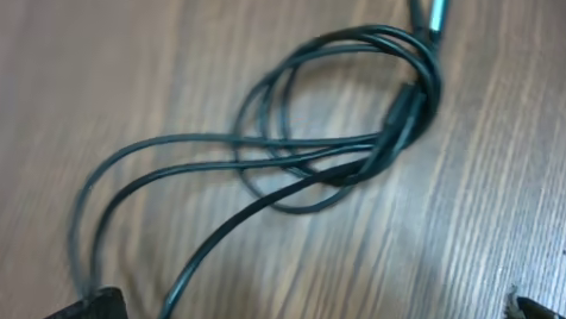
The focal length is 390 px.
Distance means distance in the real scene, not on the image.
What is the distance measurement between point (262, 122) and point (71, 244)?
13.6 centimetres

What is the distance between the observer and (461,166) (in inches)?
8.44

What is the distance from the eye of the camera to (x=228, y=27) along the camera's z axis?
255 millimetres

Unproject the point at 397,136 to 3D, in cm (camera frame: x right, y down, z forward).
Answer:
(6.5, -1.3, 21.5)

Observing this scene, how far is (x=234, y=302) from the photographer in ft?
0.723

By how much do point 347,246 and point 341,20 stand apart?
0.458ft

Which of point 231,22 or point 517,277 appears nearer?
point 517,277

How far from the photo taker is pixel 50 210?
0.819 feet

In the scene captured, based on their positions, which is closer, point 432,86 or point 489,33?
point 432,86

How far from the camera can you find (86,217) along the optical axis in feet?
0.804

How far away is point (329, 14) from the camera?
246mm

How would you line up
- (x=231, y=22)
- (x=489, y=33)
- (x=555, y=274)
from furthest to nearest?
1. (x=231, y=22)
2. (x=489, y=33)
3. (x=555, y=274)

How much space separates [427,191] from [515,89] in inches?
3.19

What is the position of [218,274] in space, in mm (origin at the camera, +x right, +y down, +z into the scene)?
(-37, 66, 225)

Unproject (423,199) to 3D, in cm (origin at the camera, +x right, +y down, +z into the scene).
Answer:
(8.1, 2.3, 21.4)

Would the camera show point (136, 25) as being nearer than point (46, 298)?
No

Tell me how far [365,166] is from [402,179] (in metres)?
0.024

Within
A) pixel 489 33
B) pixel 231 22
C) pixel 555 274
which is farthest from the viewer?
pixel 231 22

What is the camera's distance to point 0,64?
27.6 cm

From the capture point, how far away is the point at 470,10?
0.761 feet

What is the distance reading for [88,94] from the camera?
261 mm

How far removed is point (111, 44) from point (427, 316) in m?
0.257

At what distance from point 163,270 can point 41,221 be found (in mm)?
85
